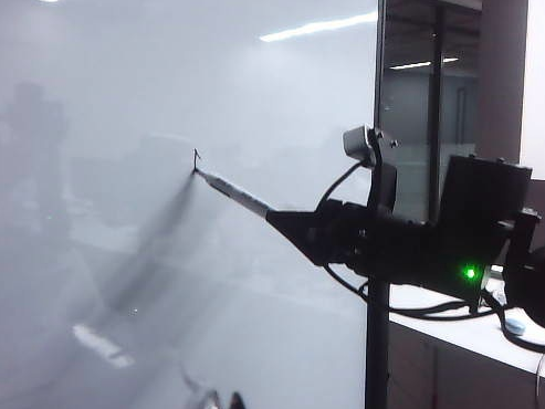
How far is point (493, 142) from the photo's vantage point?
101.52 inches

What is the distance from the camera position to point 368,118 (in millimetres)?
743

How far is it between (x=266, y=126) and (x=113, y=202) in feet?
0.707

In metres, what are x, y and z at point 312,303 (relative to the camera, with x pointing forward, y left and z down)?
(0.703, -0.056, 0.139)

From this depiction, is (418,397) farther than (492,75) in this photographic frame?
No

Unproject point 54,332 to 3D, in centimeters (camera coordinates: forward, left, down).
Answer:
(46.4, 20.1, 11.8)

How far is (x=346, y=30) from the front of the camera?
0.691 metres

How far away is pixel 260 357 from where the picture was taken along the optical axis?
2.120ft

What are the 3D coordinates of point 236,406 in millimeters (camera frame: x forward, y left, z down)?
(626, 46, 253)

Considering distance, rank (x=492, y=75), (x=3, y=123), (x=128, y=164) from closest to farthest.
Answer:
(x=3, y=123) < (x=128, y=164) < (x=492, y=75)

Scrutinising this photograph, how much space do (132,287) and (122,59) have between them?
227mm

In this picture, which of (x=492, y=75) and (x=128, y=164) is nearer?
(x=128, y=164)

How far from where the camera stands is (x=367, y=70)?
730mm

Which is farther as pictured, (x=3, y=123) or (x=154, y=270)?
(x=154, y=270)

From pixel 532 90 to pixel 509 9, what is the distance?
1.353 feet

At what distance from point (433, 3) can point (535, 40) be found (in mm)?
1141

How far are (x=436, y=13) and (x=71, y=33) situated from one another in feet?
11.069

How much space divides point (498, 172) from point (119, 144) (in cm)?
33.9

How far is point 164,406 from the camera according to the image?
21.86 inches

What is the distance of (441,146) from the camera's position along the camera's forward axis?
353.8 cm

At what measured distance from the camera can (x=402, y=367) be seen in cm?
182.8

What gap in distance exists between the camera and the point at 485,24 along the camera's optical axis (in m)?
2.580

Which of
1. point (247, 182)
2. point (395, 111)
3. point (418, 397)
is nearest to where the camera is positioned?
point (247, 182)
